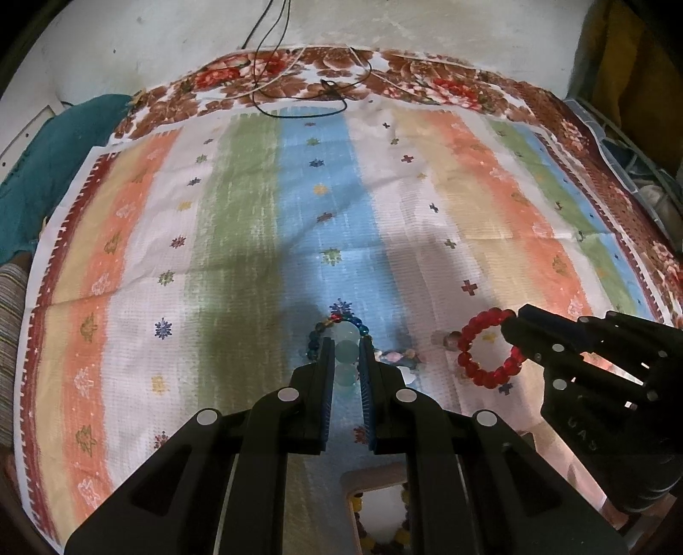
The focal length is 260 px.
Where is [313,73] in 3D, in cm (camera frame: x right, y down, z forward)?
(-8.8, -55.5, 53.4)

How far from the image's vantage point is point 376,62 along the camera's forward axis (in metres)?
0.544

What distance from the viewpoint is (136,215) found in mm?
291

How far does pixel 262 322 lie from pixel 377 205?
0.633ft

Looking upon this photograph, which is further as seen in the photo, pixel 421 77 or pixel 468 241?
pixel 421 77

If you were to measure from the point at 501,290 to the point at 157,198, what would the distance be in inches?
19.15

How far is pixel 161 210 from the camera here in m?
0.297

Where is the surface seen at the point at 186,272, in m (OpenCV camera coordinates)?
(-0.176, -0.010, 0.252)

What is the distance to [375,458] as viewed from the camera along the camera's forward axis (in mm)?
180

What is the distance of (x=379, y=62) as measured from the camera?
545mm

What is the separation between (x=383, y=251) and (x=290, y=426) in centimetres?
23.3

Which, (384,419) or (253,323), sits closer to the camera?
(384,419)

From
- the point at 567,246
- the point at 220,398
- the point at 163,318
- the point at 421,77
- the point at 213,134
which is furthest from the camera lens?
the point at 421,77

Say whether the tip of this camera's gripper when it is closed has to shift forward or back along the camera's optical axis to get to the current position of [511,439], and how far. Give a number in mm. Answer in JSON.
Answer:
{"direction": "back", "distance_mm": 79}

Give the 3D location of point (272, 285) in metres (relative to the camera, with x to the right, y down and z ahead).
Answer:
(-0.073, 0.004, 0.255)

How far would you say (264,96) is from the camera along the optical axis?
0.480 m

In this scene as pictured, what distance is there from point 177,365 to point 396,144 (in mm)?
440

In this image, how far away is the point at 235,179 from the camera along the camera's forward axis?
32.9cm

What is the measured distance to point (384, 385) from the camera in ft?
0.276

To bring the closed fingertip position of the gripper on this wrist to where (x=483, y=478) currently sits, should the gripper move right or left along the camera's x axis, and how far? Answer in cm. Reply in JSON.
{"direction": "right", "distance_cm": 3.5}

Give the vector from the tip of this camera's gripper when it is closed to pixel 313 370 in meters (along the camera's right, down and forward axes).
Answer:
(-0.012, -0.001, -0.036)

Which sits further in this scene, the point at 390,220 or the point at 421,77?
the point at 421,77

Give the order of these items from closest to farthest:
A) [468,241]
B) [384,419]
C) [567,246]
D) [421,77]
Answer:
[384,419], [468,241], [567,246], [421,77]

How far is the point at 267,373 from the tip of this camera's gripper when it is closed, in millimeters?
114

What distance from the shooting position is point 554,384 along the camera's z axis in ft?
0.258

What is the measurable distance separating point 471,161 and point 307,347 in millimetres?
416

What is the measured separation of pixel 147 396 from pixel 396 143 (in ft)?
1.613
